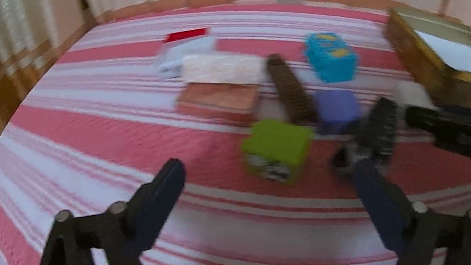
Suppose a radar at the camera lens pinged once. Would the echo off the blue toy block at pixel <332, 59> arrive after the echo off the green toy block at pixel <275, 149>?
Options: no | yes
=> yes
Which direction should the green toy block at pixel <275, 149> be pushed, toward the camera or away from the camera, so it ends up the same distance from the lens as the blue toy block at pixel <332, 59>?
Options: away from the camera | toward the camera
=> away from the camera
